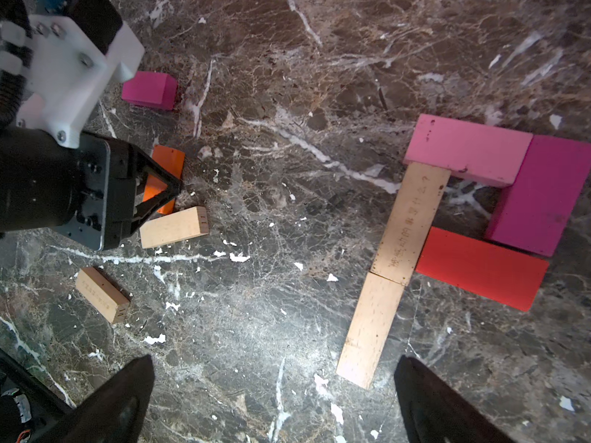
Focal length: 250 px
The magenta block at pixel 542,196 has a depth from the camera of 15.6 cm.
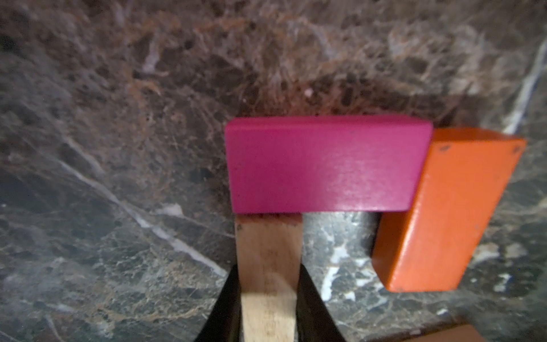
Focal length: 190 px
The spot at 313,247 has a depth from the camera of 9.1 cm.
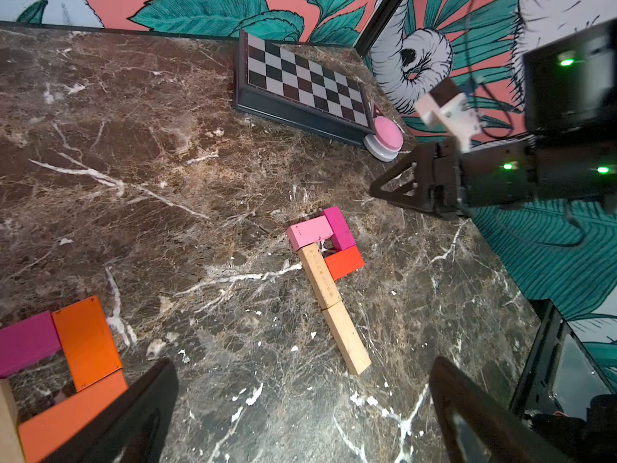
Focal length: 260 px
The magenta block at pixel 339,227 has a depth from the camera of 37.2 cm.
